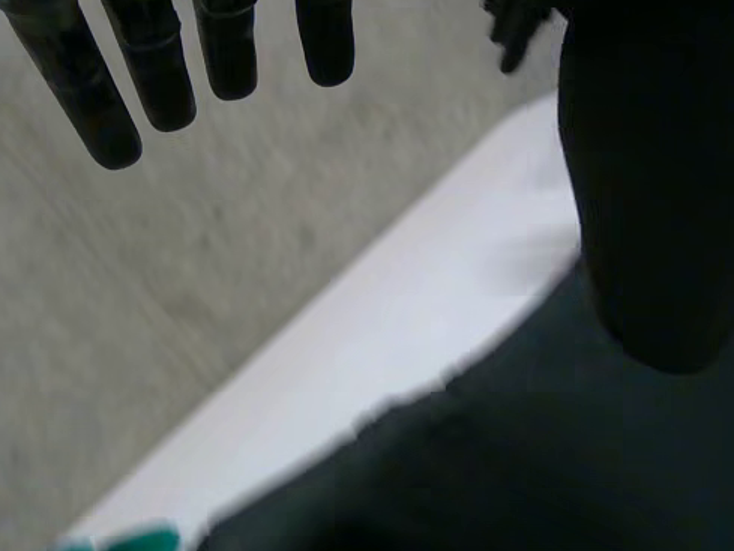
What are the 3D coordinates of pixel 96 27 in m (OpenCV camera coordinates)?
(-0.307, -0.282, 0.652)

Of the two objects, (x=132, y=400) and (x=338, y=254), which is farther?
(x=338, y=254)

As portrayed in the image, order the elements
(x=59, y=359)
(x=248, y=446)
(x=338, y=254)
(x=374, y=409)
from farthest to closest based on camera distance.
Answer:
(x=338, y=254)
(x=59, y=359)
(x=248, y=446)
(x=374, y=409)

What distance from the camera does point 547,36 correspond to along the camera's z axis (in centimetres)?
103.9

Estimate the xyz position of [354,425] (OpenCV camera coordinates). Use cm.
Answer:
(-0.9, 11.4, 44.7)

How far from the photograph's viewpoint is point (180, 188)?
0.699 m

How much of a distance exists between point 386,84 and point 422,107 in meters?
0.068

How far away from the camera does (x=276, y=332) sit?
75.6 cm

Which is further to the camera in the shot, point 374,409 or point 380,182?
point 380,182

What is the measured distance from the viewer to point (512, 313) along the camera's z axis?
44.5 centimetres

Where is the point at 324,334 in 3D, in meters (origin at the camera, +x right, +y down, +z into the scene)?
(-0.047, 0.065, 0.652)

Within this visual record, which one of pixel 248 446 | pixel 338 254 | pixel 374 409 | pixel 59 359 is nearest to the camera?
pixel 374 409

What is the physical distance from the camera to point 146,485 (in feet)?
1.951

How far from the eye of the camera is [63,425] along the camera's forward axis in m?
0.623

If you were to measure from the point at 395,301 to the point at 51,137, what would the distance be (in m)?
0.415

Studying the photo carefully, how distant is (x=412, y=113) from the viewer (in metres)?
0.881

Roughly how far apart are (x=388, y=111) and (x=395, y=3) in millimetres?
166

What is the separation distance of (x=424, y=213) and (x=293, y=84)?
0.808 ft

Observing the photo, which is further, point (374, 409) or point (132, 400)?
point (132, 400)

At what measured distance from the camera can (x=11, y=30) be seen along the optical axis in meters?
0.609

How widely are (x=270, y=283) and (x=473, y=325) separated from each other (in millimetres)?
358

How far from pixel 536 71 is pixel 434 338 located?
71.0cm

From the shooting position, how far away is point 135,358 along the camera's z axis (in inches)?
26.17
